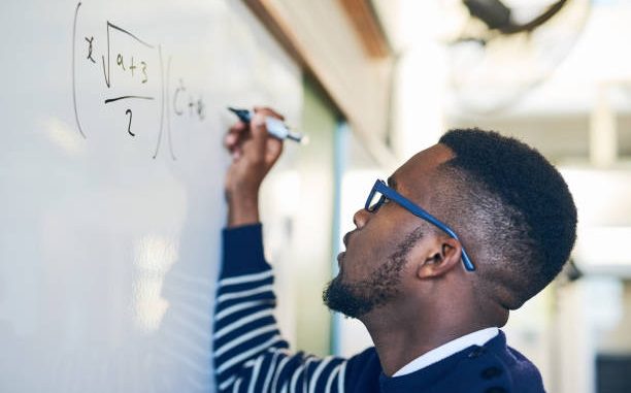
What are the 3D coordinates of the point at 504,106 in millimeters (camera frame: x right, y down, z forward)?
(745, -353, 2918)

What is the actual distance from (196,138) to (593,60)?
11.0 feet

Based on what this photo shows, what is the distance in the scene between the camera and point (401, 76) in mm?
3047

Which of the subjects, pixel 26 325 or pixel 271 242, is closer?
pixel 26 325

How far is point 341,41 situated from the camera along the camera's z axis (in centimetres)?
201

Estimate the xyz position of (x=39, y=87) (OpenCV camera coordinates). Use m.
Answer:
(-0.24, -0.10, 0.65)

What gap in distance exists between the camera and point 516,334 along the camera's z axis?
492 cm

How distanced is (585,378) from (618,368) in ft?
1.67

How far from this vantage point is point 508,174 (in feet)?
3.17

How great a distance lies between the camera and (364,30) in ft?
7.64

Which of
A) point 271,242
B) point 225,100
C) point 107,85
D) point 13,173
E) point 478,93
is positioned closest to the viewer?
point 13,173

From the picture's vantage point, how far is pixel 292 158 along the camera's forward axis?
145 cm

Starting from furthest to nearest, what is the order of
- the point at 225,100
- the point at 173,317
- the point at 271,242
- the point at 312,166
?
the point at 312,166 > the point at 271,242 > the point at 225,100 > the point at 173,317

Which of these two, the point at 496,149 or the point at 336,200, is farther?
the point at 336,200

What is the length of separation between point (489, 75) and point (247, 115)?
4.72ft

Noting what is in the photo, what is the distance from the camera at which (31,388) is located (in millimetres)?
647

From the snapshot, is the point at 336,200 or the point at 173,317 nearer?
the point at 173,317

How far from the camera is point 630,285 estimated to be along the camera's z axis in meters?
5.44

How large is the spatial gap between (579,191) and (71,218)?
12.1 ft

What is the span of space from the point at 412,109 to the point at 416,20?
0.46 m

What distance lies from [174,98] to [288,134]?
28cm

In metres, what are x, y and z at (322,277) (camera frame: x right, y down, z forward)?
(0.02, 0.21, 1.89)

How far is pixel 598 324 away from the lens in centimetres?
534
